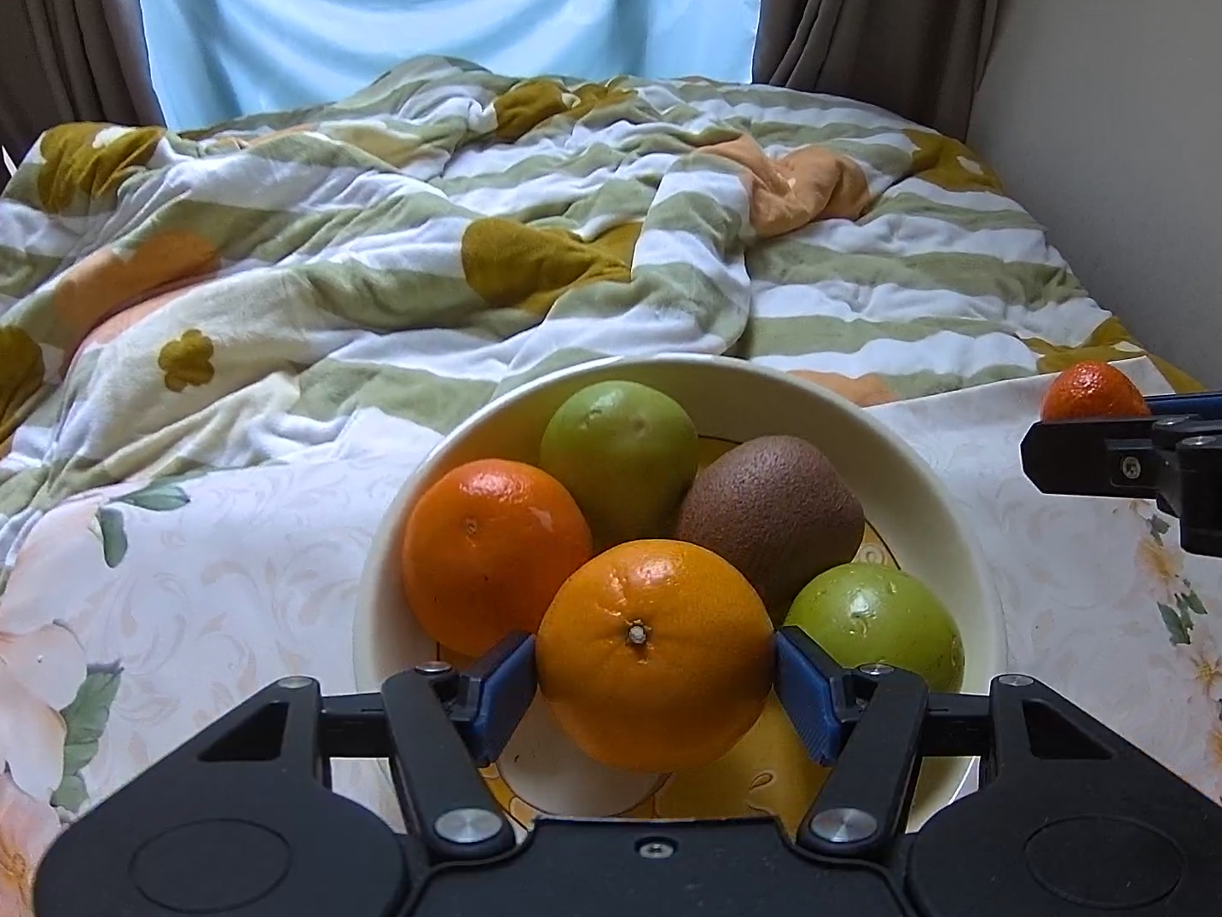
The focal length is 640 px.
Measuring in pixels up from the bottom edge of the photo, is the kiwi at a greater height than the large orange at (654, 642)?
yes
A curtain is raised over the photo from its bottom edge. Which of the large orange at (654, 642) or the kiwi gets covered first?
the large orange
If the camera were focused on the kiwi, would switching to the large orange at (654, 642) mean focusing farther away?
no
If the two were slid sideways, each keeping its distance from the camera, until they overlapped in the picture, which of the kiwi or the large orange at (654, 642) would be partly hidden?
the kiwi
